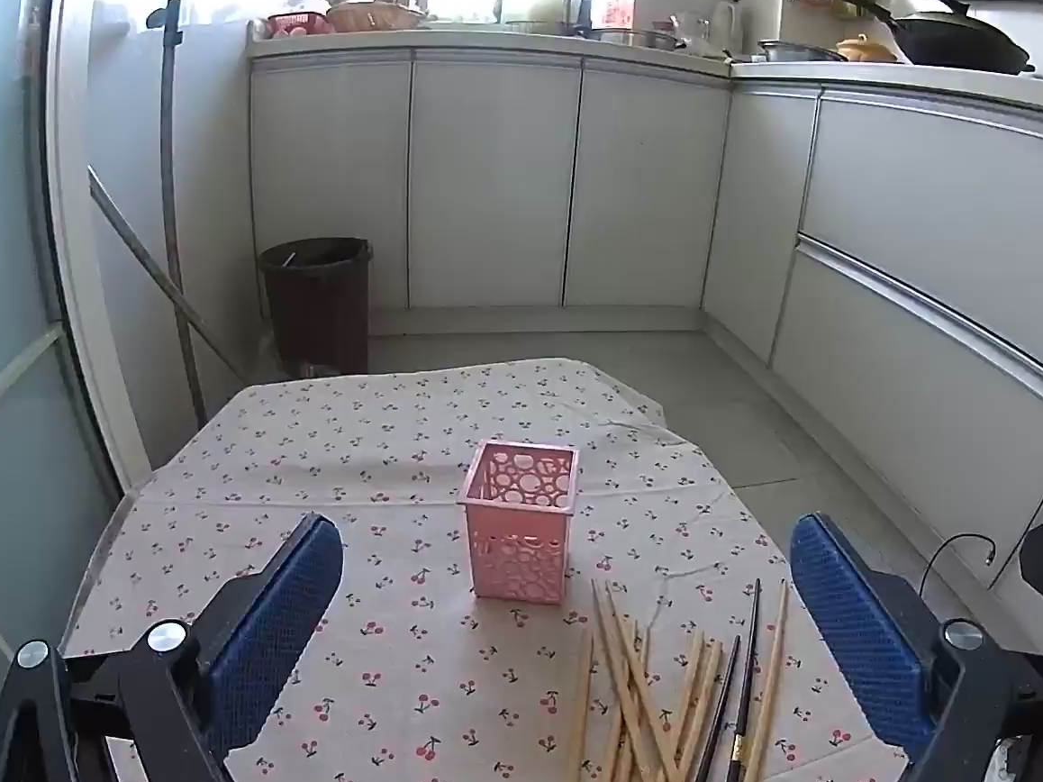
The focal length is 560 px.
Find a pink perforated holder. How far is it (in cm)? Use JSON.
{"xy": [502, 557], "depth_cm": 38.0}
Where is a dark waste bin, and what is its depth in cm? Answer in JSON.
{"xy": [316, 280], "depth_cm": 101.7}
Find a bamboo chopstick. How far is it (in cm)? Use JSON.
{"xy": [776, 654], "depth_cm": 35.5}
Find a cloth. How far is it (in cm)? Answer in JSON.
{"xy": [401, 772], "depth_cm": 25.9}
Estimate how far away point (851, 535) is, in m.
0.855
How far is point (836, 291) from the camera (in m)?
0.988
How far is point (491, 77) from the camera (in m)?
1.168
